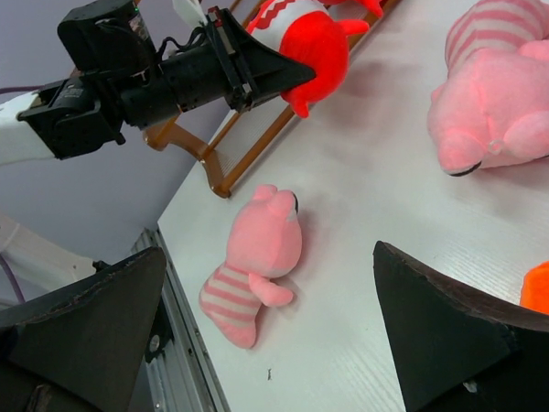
<question>What distance is the surface at (168,217) from the camera at?
[1] 566 mm
[2] 852 mm</question>
<answer>[2]</answer>
<question>Tell me the distance between the camera and the surface at (271,394).
[1] 401 mm
[2] 810 mm
[3] 98 mm
[4] 198 mm</question>
<answer>[1]</answer>
<question>Please compute the straight-line distance between the surface at (270,118) and the surface at (237,14).
[1] 151 mm
[2] 254 mm</question>
<answer>[2]</answer>
<question>State how much farther from the camera the surface at (270,118) is than the surface at (231,17).
[1] 1178 mm
[2] 318 mm
[3] 612 mm</question>
<answer>[2]</answer>
<question>For this image, is the camera closer to the surface at (237,14) or not, when compared with the surface at (516,289)?
[1] Yes
[2] No</question>
<answer>[2]</answer>
<question>Checking: how far is the surface at (349,186) from the surface at (168,217)?
[1] 3416 mm
[2] 983 mm
[3] 527 mm
[4] 1832 mm</question>
<answer>[3]</answer>
